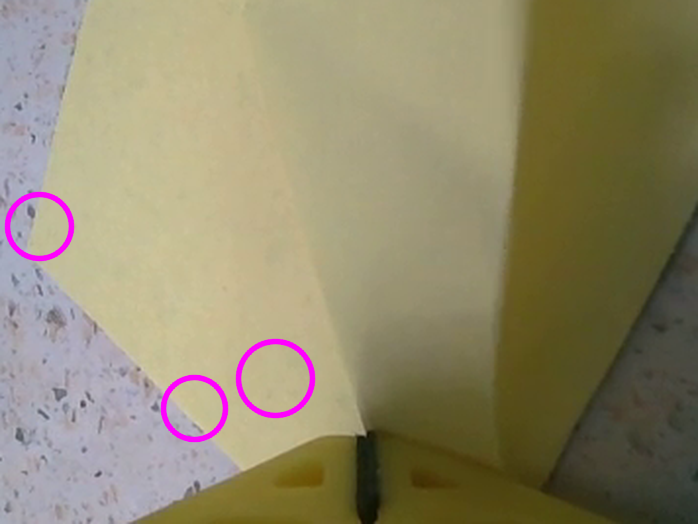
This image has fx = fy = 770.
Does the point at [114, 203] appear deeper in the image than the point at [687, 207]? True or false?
true
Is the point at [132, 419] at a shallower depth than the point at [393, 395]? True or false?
false
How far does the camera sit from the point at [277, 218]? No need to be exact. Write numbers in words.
one hundred three millimetres
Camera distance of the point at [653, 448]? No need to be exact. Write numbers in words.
seventy-seven millimetres
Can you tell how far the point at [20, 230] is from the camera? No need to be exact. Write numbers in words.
one hundred forty-two millimetres
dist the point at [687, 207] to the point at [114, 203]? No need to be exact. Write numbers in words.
eighty-seven millimetres
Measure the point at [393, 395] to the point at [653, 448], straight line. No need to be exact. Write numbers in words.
thirty-two millimetres
